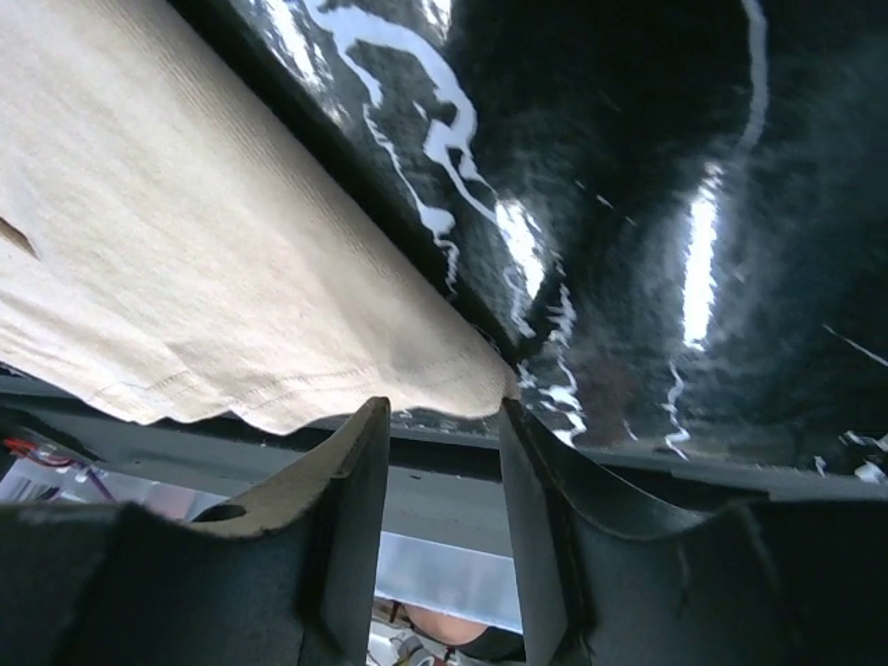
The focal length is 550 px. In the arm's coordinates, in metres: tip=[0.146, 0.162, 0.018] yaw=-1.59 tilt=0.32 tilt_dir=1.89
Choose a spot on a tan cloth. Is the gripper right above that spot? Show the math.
Tan cloth: at (192, 276)
Where the gripper would land: (446, 399)
Offset right in the picture ≈ -0.071 m
Offset up in the picture ≈ 0.025 m
Picture right, in the arm's axes = (cos(yaw), sin(yaw)) = (cos(-1.59), sin(-1.59)) = (-0.019, -1.000)
Picture up, in the arm's axes = (-sin(yaw), cos(yaw)) = (1.000, -0.019)
Move = offset right * picture right + offset up * picture up = -0.071 * (-0.019, -1.000) + 0.025 * (1.000, -0.019) = (0.026, 0.071) m
New position = tip + move = (0.146, 0.162) + (0.026, 0.071) = (0.172, 0.233) m
Distance to move = sqrt(0.026^2 + 0.071^2) = 0.076 m
Lined up (within 0.02 m)? 0.076 >= 0.02, so no
